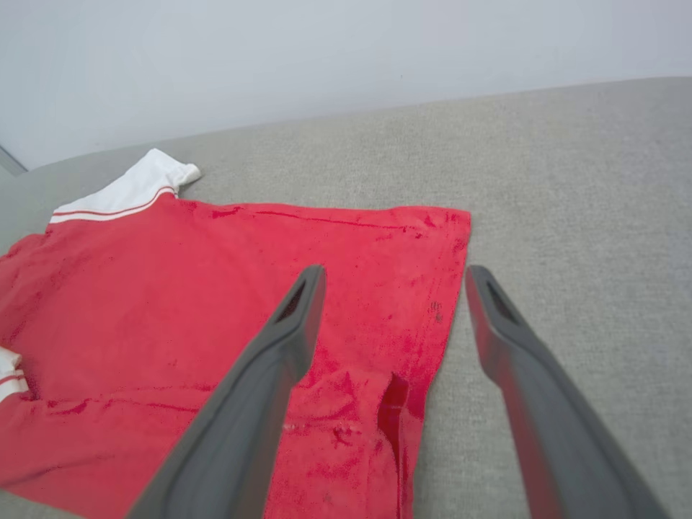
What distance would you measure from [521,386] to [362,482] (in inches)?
5.04

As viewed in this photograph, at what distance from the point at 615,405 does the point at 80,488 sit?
30.1 centimetres

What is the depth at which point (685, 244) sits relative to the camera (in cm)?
19.3

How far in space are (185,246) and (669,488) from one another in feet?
1.159

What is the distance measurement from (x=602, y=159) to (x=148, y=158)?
483 millimetres

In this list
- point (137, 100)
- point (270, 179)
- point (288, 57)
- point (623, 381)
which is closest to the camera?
point (623, 381)

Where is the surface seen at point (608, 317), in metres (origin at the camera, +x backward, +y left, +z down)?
(-0.181, -0.148, 0.033)

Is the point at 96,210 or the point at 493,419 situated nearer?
the point at 493,419

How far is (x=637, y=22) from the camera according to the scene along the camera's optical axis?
1.386 ft

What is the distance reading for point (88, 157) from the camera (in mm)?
579

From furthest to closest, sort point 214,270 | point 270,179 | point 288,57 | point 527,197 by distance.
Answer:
point 288,57 > point 270,179 > point 214,270 > point 527,197

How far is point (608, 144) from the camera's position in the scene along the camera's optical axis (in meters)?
0.267

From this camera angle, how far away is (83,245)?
0.356m

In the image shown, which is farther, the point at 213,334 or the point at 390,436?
the point at 213,334

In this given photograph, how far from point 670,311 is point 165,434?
0.974ft

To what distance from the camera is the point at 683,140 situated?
24.9cm

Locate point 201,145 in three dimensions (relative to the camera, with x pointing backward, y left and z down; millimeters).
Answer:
(-482, 190, -152)

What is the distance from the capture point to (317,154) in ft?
1.221

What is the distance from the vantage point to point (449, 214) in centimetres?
25.6

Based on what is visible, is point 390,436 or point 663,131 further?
point 663,131

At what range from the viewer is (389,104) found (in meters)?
0.598

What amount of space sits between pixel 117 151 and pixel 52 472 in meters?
0.477

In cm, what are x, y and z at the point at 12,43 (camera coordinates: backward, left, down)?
(-67.1, 61.4, -39.7)
